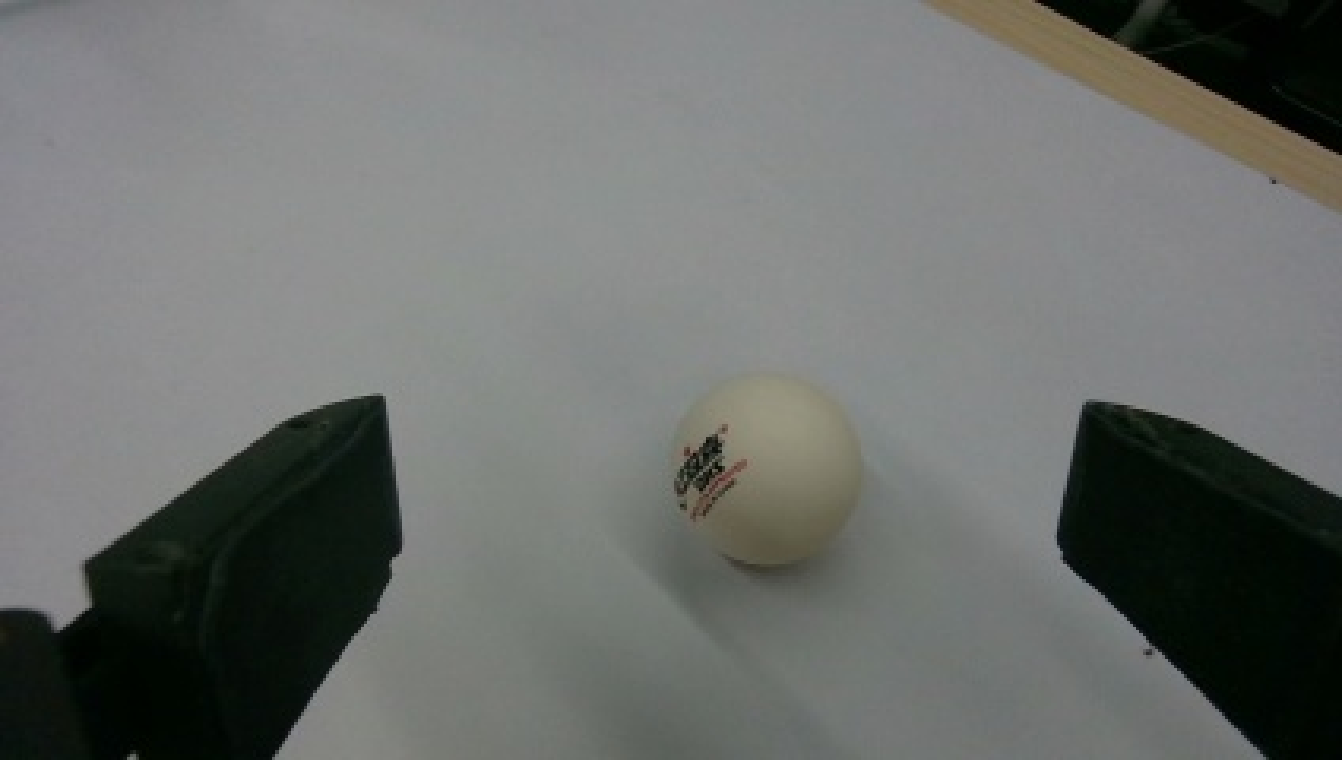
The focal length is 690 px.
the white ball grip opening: 1.4 inches
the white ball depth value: 5.0 inches
